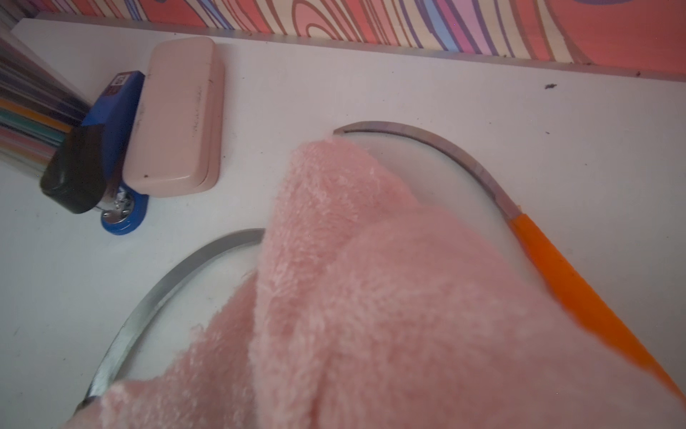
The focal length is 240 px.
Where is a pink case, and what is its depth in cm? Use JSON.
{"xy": [174, 143], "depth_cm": 20.8}
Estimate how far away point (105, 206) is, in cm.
19.8
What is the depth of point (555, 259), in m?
0.17
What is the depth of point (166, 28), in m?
0.34
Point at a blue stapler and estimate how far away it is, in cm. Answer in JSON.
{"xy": [82, 182], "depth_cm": 17.7}
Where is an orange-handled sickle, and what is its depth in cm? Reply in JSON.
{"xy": [580, 300], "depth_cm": 15.6}
